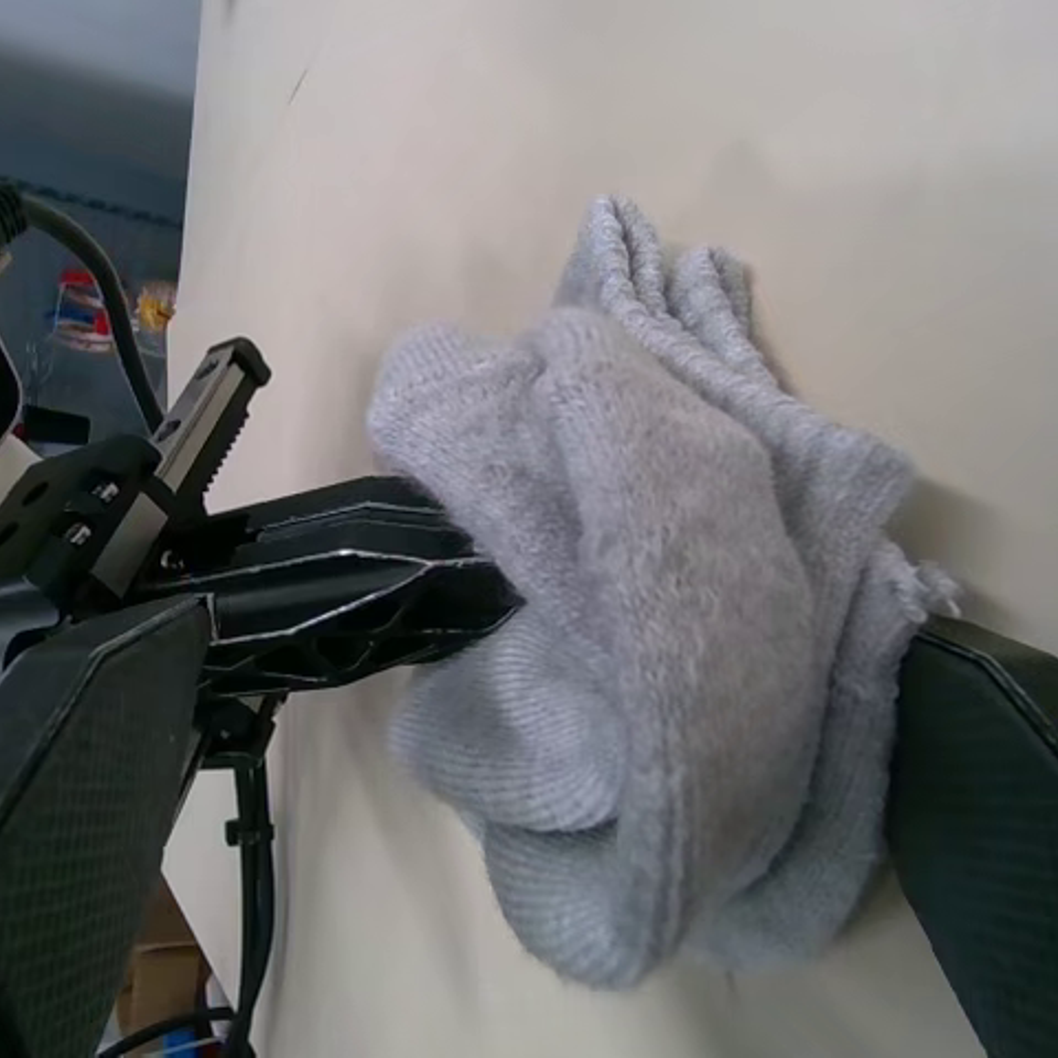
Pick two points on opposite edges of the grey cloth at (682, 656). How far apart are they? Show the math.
Physical span ≈ 7.8 cm
Edge pixels: (448, 326), (856, 902)
Apparent span = √((856 − 448)² + (902 − 326)²) = 706 px
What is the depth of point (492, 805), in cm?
9.2
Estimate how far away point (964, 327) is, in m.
0.09
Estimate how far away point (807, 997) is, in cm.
9.3
